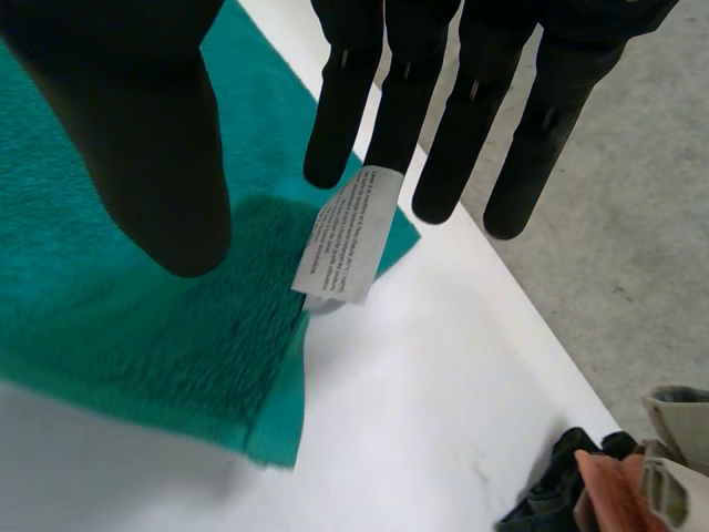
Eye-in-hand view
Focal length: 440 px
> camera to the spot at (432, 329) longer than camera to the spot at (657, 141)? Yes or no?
no
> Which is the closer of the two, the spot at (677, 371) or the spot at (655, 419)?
the spot at (655, 419)
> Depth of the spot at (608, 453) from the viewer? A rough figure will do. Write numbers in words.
thirty-eight centimetres
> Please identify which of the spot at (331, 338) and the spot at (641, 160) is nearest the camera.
the spot at (331, 338)
